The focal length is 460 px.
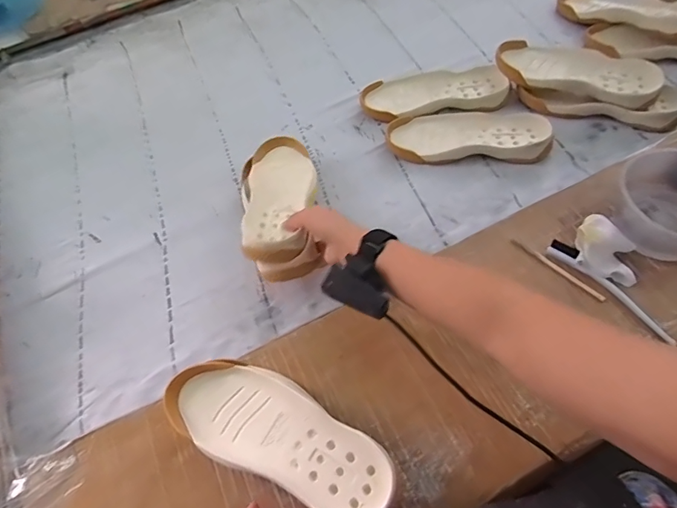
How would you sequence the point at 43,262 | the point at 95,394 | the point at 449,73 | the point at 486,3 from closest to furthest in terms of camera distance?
the point at 95,394, the point at 43,262, the point at 449,73, the point at 486,3

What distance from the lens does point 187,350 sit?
600 millimetres

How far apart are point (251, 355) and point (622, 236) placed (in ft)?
1.55

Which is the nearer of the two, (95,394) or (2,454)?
(2,454)

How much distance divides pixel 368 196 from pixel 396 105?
17.5 cm

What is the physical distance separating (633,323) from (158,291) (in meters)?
0.60

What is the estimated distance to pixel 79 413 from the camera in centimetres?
57.1

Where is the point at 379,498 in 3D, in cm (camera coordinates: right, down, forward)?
(3.6, 21.7, 40.7)

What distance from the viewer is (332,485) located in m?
0.42

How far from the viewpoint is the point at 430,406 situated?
50.5 cm

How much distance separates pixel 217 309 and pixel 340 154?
31.1 cm

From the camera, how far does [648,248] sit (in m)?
0.54

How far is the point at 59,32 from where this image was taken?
3.208 ft

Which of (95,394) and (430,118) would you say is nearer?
(95,394)

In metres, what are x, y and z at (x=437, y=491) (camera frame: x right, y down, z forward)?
(0.100, 0.238, 0.458)

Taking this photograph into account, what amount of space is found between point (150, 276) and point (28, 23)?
0.72 meters

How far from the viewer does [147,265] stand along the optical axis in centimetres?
67.0

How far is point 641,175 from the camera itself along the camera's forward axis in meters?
0.58

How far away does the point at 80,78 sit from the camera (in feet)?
3.02

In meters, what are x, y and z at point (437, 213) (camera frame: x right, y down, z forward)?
(0.143, -0.059, 0.662)

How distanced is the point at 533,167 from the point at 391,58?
0.35m

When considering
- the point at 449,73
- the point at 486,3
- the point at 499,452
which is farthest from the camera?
the point at 486,3

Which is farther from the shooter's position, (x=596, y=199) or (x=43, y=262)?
(x=43, y=262)
